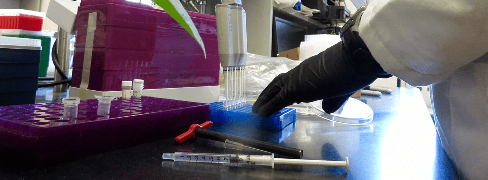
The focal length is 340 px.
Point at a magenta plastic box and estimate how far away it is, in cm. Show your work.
Location: (148, 79)
Edges: (72, 80), (217, 77)
Apparent span = √((217 - 72)² + (80 - 77)²) = 145 px
Physical span ≈ 21.6 cm
Distance = focal length × physical span / apparent span = 340 × 21.6 / 145 = 50.6 cm
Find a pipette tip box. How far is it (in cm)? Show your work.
Location: (250, 117)
Edges: (211, 113), (295, 120)
Apparent span = √((295 - 211)² + (120 - 113)²) = 84 px
Physical span ≈ 11.4 cm
Distance = focal length × physical span / apparent span = 340 × 11.4 / 84 = 46.1 cm
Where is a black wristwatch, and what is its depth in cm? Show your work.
Location: (360, 46)
Edges: (347, 20), (374, 76)
Apparent span = √((374 - 347)² + (76 - 20)²) = 62 px
Physical span ≈ 6.7 cm
Distance = focal length × physical span / apparent span = 340 × 6.7 / 62 = 36.7 cm
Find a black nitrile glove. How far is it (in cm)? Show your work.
Location: (323, 77)
Edges: (252, 109), (372, 57)
Apparent span = √((372 - 252)² + (109 - 57)²) = 131 px
Physical span ≈ 16.6 cm
Distance = focal length × physical span / apparent span = 340 × 16.6 / 131 = 43.1 cm
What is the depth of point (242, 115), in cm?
46.1
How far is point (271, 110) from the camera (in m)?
0.448
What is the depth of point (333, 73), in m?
0.415
